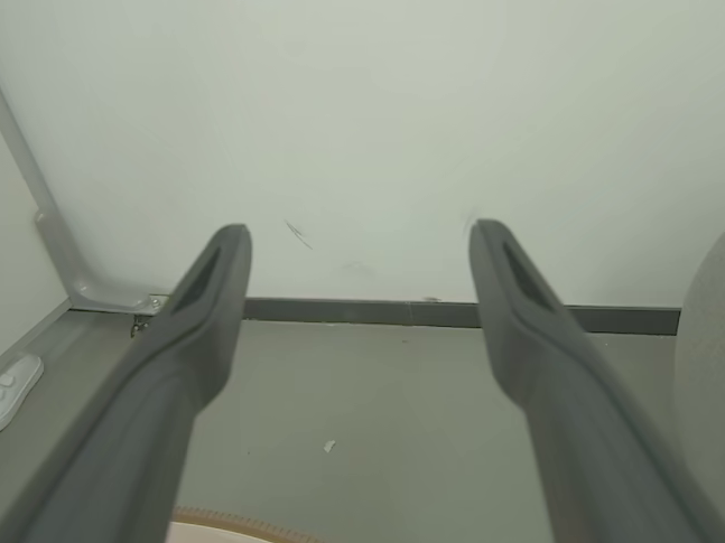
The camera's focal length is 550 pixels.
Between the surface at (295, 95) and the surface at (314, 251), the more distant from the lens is the surface at (314, 251).
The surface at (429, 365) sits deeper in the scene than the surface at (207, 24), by 14.7 cm.
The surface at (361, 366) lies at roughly 83.2 cm from the camera.
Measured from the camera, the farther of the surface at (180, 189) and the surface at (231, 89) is the surface at (180, 189).
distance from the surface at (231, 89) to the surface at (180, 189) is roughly 20.1 cm
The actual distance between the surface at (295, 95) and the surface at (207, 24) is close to 14.3 cm.
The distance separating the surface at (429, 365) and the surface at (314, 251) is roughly 23.8 cm.
